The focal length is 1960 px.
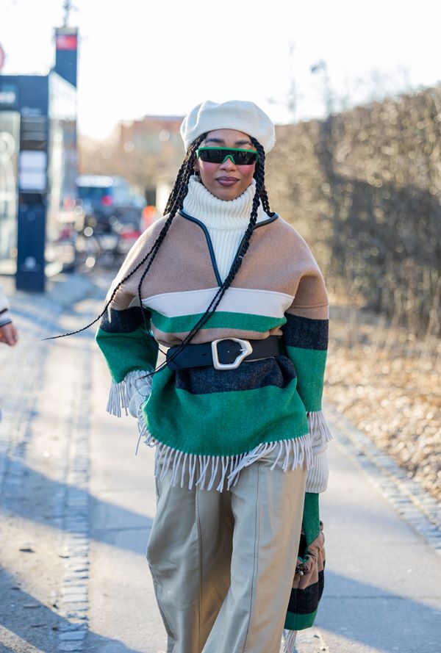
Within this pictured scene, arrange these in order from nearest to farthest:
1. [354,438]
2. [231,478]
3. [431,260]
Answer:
[231,478] < [354,438] < [431,260]

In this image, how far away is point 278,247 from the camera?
600 cm

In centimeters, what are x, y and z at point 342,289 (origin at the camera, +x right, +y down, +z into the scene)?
(183, -55, 2932)

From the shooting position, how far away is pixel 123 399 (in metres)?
6.35

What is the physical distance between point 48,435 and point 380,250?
1037 centimetres

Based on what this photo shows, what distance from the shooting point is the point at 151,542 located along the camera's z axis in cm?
619

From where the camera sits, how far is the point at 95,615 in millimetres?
8231

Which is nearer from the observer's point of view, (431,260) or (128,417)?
(128,417)

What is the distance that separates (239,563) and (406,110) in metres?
16.2

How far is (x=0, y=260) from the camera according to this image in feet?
114

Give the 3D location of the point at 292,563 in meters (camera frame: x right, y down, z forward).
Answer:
(0.21, 0.71, 5.85)

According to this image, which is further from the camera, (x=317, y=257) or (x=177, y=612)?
(x=317, y=257)

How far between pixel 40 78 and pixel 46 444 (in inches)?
630

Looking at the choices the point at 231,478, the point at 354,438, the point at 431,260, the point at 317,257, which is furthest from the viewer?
the point at 317,257

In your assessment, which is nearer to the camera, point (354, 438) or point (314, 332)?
point (314, 332)

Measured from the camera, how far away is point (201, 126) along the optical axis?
20.1 ft

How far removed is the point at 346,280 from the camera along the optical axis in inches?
1000

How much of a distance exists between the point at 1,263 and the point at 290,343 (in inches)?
1167

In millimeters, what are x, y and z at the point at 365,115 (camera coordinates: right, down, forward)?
(1840, -2674, 24865)

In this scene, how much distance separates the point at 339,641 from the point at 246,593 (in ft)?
7.44

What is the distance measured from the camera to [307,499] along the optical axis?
6.18 meters

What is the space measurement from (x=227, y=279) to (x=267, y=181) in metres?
26.4

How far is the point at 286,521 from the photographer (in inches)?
227
